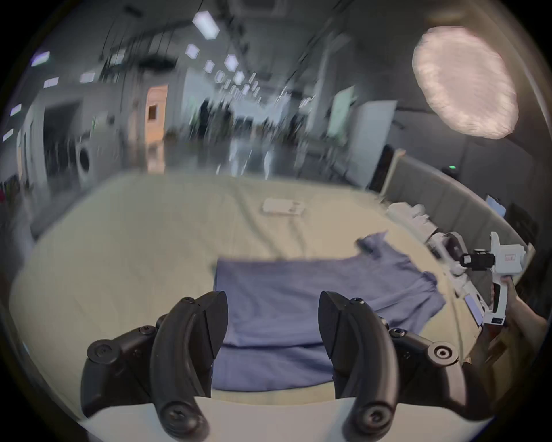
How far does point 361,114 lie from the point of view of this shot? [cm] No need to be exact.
274 cm
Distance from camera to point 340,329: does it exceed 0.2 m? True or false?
false
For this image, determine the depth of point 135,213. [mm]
435 mm
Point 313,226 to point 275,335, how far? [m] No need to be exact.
0.39 m
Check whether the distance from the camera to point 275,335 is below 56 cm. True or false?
true
